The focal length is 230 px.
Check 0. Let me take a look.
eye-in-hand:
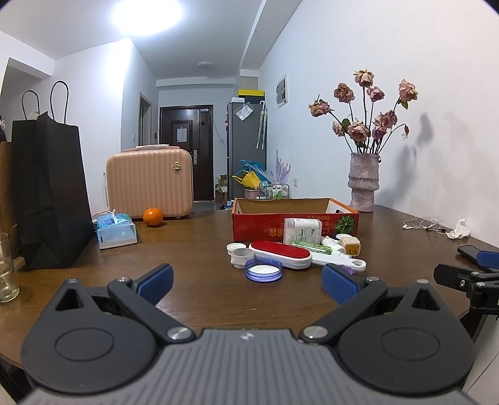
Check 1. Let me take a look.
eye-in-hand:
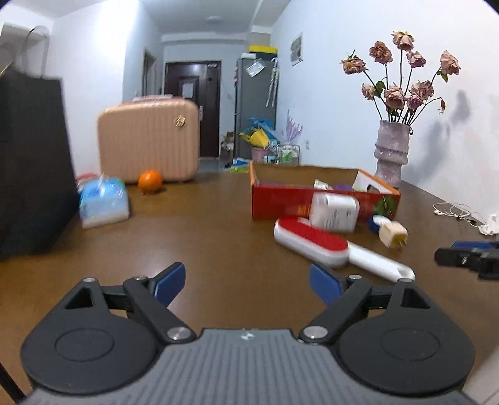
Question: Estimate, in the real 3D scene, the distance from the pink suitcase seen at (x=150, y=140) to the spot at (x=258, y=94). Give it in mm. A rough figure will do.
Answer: 2797

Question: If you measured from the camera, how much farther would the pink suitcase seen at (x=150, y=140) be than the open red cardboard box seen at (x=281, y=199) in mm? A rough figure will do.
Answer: 153

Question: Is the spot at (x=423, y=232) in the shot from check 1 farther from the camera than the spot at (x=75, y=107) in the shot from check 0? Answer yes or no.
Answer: no

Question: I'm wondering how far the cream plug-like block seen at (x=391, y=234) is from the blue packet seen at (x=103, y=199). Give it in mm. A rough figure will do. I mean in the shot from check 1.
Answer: 542

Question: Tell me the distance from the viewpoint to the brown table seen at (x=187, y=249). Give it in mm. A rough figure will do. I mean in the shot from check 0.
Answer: 525

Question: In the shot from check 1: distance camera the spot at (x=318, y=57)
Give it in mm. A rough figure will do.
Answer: 1658

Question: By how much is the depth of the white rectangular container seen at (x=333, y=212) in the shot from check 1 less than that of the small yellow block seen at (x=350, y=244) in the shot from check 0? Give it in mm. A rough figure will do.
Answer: 68

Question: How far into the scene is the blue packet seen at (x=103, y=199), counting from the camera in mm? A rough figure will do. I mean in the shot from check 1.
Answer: 393

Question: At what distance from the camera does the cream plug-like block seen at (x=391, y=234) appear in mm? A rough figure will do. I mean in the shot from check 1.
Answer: 357

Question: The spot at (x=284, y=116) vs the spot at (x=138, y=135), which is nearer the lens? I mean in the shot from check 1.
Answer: spot at (x=138, y=135)

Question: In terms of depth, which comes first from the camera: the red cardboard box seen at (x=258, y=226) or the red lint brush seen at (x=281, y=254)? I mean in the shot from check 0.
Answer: red lint brush

